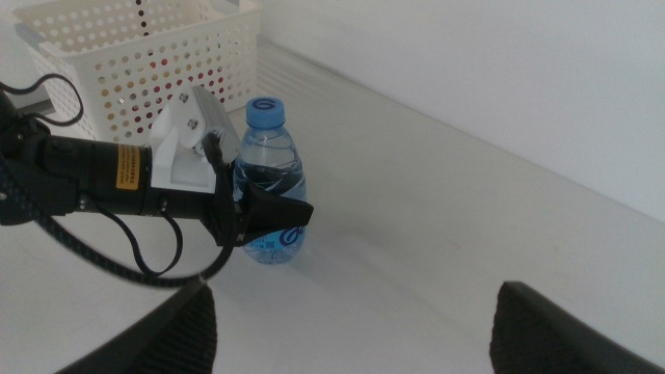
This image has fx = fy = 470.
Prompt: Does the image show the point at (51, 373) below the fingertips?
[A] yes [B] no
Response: A

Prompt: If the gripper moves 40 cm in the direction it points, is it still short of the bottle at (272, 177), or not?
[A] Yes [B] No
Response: B

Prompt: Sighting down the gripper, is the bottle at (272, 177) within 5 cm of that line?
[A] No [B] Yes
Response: A

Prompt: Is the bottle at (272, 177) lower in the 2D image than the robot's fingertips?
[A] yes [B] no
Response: B

